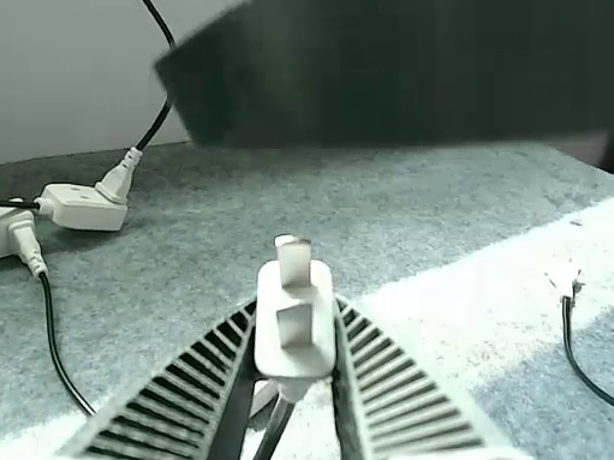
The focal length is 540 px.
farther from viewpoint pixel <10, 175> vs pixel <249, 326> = pixel <10, 175>
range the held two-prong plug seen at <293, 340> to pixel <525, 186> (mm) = 490
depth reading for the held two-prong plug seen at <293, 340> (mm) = 112
